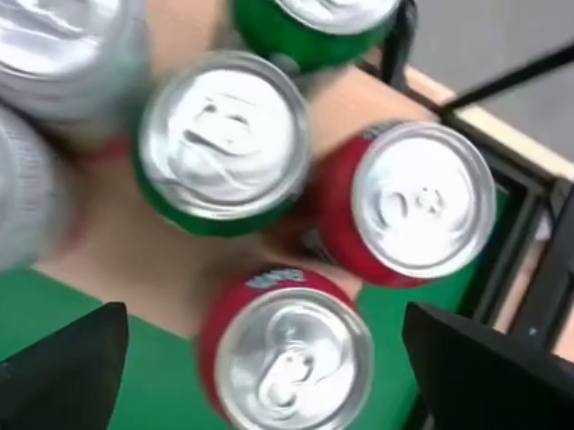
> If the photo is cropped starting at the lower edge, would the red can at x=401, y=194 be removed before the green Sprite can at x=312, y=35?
yes
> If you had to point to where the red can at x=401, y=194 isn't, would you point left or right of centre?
left
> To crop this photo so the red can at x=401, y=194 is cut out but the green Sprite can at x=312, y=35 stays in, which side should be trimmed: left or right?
right
